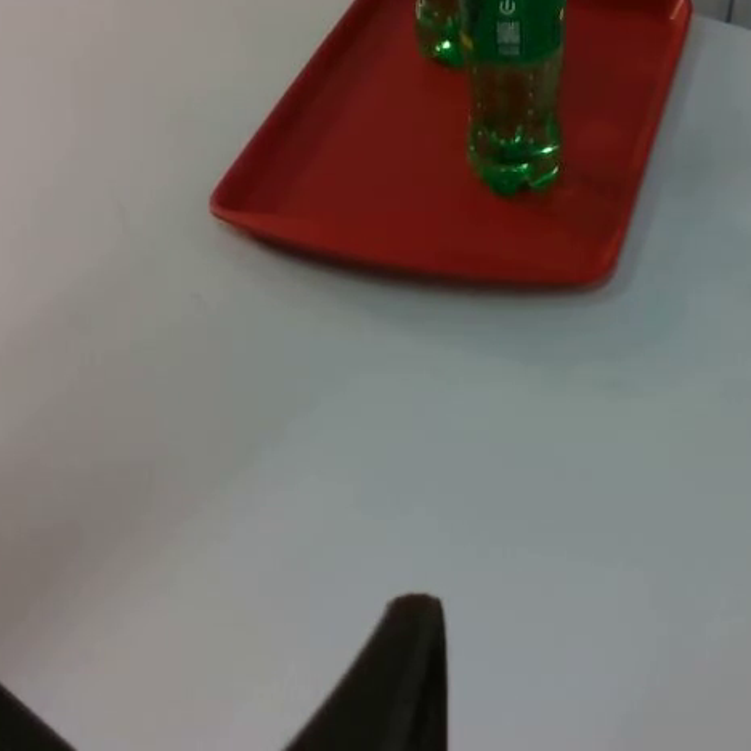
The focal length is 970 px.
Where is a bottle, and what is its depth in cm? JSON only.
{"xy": [512, 20], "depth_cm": 53.9}
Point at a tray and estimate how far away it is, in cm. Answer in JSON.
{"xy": [355, 177], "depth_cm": 64.8}
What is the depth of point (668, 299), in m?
0.559
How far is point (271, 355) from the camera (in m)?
0.542
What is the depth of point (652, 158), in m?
0.650
